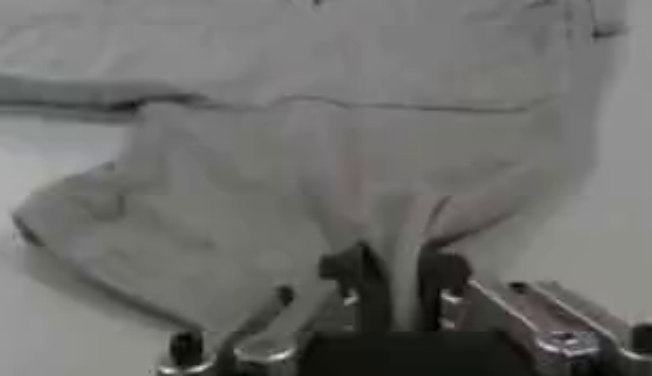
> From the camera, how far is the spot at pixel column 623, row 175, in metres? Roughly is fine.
roughly 0.24 m
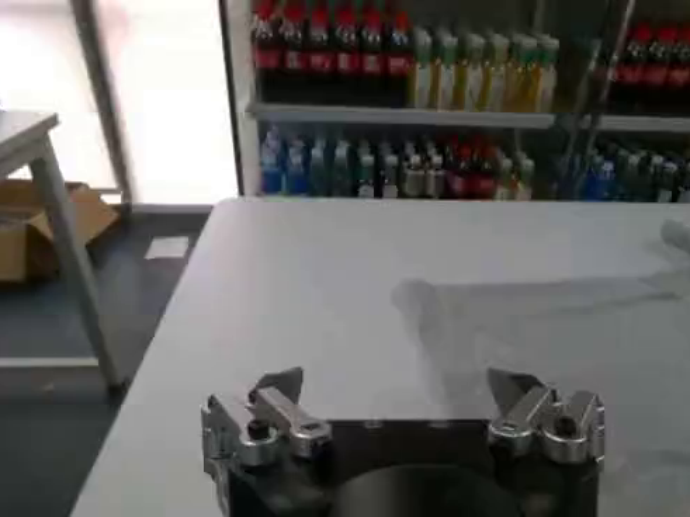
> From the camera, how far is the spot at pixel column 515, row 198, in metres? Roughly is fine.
roughly 1.48 m
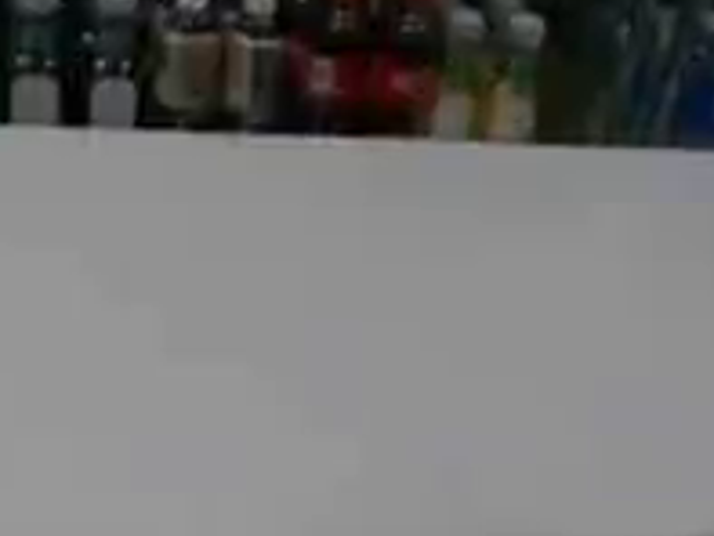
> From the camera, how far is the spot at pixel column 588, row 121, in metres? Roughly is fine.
roughly 1.30 m
